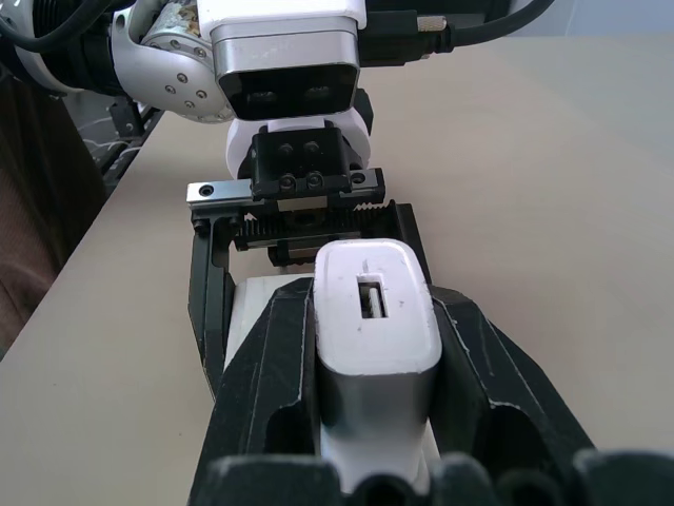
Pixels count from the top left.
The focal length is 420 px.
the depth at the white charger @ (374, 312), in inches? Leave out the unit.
3.2
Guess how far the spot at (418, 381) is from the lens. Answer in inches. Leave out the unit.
2.8
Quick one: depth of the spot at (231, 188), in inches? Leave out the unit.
6.4
